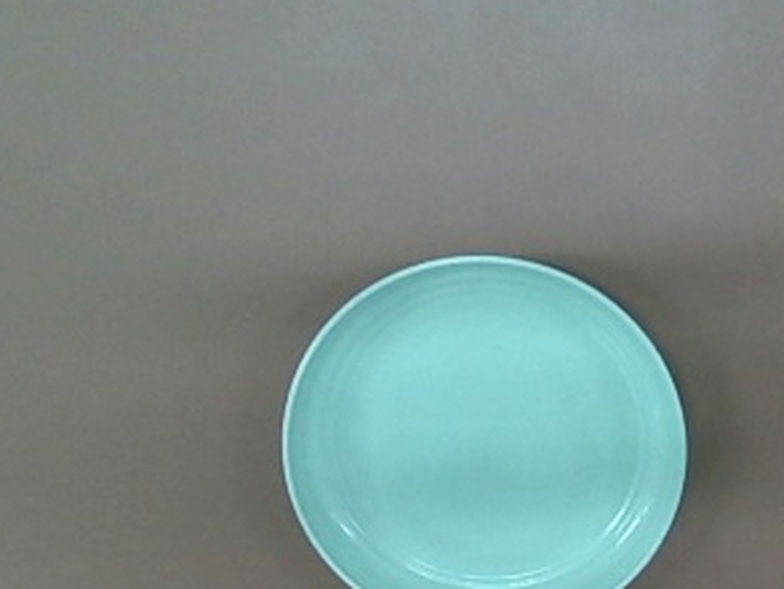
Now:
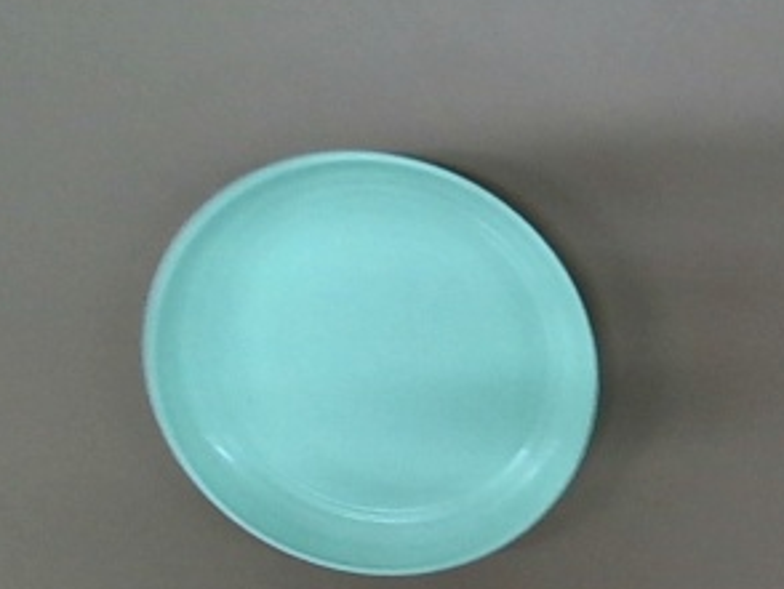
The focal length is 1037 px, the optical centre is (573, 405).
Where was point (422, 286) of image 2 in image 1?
[530, 373]
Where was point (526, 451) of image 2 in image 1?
[619, 521]
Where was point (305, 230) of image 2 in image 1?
[429, 325]
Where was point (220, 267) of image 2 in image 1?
[353, 359]
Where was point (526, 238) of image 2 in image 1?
[627, 330]
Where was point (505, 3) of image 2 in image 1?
[608, 131]
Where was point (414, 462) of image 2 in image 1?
[517, 532]
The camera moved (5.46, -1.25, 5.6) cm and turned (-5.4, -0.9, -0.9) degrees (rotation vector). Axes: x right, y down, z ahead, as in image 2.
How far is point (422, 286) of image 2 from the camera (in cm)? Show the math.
In image 1: (530, 373)
Lens distortion: small
Corrected for the turn = (530, 373) rotated by (5.4, 0.9, 0.9) degrees = (547, 274)
Disparity in x = 547 - 422 = 125 px
Pixels from centre = 547 - 573 = -26 px
Depth = (focal length × move right - pixels from centre × move ahead) / disparity = (1037 × 5.46 - (-26) × 5.6) / 125 = (5662.02 - (-145.6)) / 125 = 5807.62 / 125 = 46.5 cm
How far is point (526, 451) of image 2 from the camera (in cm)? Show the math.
In image 1: (619, 521)
Lens distortion: small
Corrected for the turn = (619, 521) rotated by (5.4, 0.9, 0.9) degrees = (634, 424)
Disparity in x = 634 - 526 = 108 px
Pixels from centre = 634 - 573 = 61 px
Depth = (focal length × move right - pixels from centre × move ahead) / disparity = (1037 × 5.46 - 61 × 5.6) / 108 = (5662.02 - 341.6) / 108 = 5320.42 / 108 = 49.3 cm
